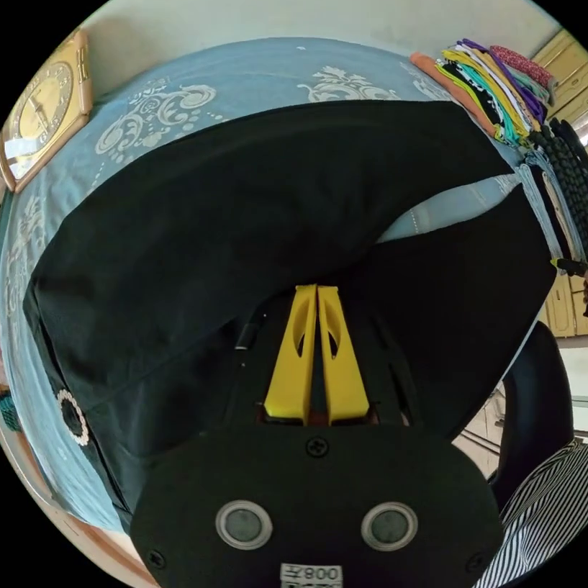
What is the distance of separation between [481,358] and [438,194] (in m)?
0.216

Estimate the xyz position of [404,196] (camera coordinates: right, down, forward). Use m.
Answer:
(0.123, -0.113, 0.193)

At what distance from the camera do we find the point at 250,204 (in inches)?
6.56

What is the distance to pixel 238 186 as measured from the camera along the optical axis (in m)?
0.168

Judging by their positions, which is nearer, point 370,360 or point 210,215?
point 370,360

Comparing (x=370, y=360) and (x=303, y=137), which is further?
(x=303, y=137)

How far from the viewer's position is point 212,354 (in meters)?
0.146

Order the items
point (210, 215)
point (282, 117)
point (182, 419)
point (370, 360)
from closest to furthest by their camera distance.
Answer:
point (370, 360)
point (182, 419)
point (210, 215)
point (282, 117)

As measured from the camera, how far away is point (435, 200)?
0.201 metres

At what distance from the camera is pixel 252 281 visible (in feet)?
0.516

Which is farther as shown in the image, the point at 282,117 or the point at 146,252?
the point at 282,117

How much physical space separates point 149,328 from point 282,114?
273 millimetres

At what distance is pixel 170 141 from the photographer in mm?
186

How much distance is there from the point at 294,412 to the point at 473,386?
238mm

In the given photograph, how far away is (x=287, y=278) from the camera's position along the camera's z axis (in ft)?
0.524

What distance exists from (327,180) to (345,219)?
0.046 metres

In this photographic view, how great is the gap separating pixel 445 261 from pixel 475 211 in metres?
0.140

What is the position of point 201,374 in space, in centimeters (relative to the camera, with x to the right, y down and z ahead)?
(-7.2, 6.1, 14.1)

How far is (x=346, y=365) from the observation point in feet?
0.244

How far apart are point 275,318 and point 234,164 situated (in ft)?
0.534

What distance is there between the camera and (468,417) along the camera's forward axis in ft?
0.506

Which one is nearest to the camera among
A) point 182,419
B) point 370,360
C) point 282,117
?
point 370,360

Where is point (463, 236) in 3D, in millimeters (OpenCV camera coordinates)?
(208, -73, 188)
